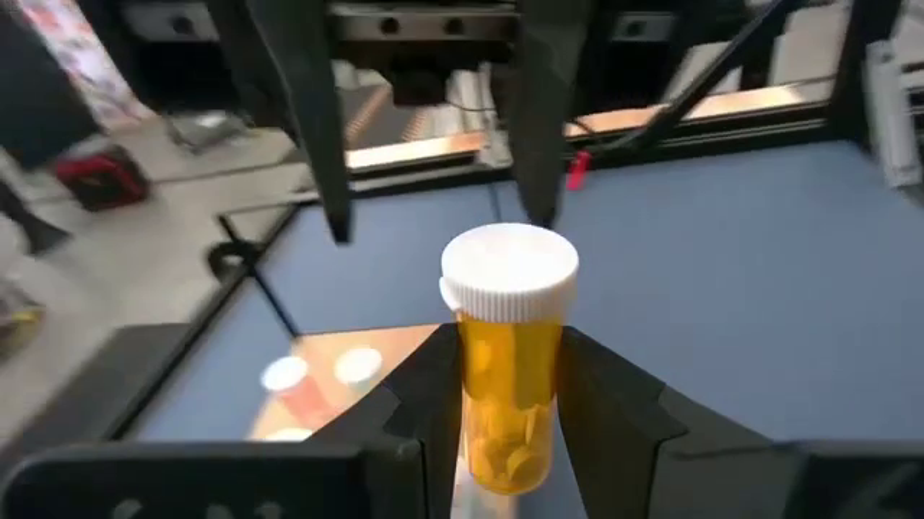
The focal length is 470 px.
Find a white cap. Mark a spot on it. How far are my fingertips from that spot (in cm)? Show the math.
Where the fingertips would meet: pixel (509, 345), depth ≈ 11.0 cm
White cap: pixel (508, 278), depth ≈ 8.4 cm
Forward = object depth - fingertip depth = 8.4 - 11.0 = -2.6 cm
Right of the fingertips ≈ -0.2 cm
Down from the fingertips ≈ -1.6 cm
Total distance = √(forward² + right² + down²) = √((-2.6)² + (-0.2)² + (-1.6)²) = 3.1 cm
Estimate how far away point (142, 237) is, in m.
2.821
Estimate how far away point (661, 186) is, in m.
0.549
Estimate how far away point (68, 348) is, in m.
2.076
